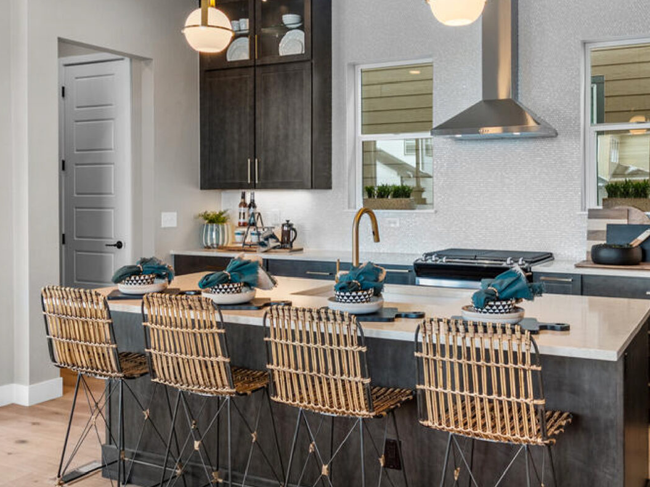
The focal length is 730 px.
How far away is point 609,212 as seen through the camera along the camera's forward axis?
4567 mm

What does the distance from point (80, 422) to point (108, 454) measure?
94 centimetres

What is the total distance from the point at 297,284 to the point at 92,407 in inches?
67.2

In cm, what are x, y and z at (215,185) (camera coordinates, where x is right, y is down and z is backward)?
(-88, -48, -602)

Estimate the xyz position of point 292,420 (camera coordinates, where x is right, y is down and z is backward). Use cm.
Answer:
(-13, 71, -295)

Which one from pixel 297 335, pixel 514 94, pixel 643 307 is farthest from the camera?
pixel 514 94

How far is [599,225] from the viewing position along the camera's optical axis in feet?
15.1

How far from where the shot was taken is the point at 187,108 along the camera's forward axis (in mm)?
5951

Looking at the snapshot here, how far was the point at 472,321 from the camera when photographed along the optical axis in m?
2.43

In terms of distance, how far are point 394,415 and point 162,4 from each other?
13.7ft

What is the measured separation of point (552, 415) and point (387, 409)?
0.54 meters

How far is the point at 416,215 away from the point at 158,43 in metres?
2.37

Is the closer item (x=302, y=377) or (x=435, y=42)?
(x=302, y=377)

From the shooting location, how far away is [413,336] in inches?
93.7

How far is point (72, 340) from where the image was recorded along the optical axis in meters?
3.02

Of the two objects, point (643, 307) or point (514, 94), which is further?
point (514, 94)

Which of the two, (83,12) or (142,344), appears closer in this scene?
(142,344)

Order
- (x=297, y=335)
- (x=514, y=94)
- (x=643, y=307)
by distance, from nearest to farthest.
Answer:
(x=297, y=335) → (x=643, y=307) → (x=514, y=94)

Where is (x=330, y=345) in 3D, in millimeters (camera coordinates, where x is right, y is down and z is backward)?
(21, 332, -2384)

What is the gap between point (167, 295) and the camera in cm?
272

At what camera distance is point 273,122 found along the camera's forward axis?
5.65 meters

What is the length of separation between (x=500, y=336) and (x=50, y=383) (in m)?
3.64

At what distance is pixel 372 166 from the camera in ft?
18.7
